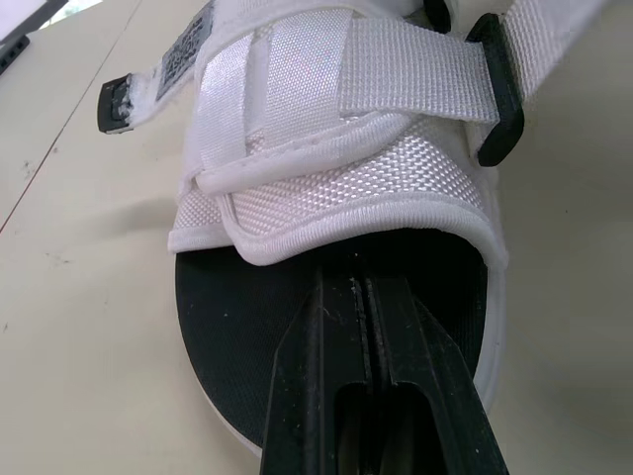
Check: point 180,207 nearer than 8 cm to camera? no
Okay, point 62,241 versus point 273,61: which one's closer to the camera? point 273,61
Is the camera closer to point 559,215 than to point 452,377? no
How far off is point 432,154 from whoever took this picture? 8.2 cm
Quick one: depth of point 493,177? 9.9 cm
